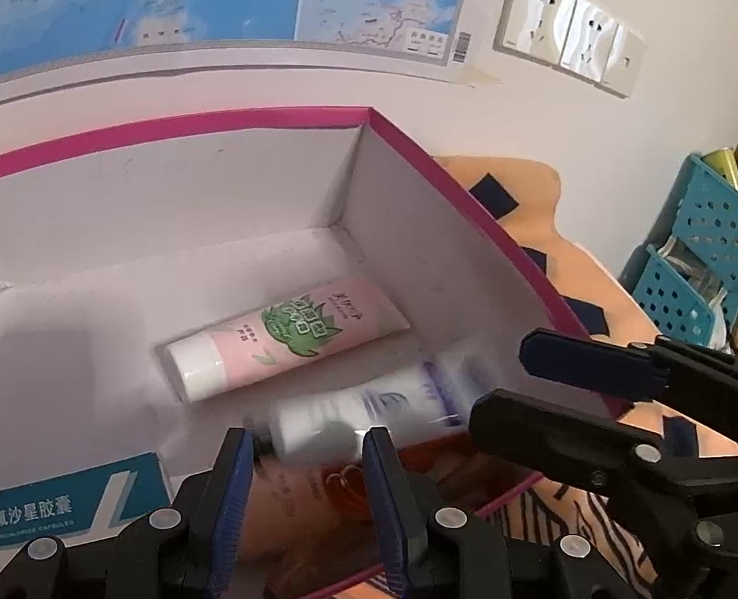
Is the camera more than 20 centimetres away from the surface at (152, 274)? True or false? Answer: True.
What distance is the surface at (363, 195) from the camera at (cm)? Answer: About 29.3 centimetres.
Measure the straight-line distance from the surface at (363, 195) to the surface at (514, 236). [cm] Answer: About 19.6 centimetres.
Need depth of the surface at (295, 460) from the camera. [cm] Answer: About 11.5 centimetres.
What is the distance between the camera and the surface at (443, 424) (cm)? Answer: About 13.6 centimetres.
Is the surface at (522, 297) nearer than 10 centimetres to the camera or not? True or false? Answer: False.
